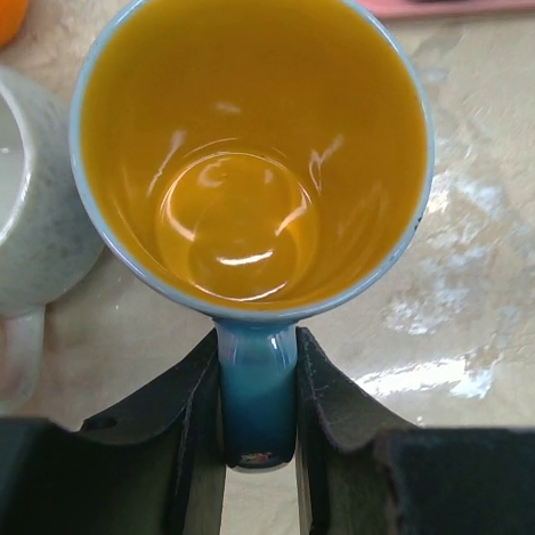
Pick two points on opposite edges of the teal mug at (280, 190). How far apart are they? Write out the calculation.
Physical size ≈ 7.8 cm
Edge pixels: (135, 272), (426, 109)
Size in pixels = √((426 - 135)² + (272 - 109)²) = 334 px
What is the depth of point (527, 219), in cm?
24.5
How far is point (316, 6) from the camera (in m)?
0.112
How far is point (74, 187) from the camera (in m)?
0.151
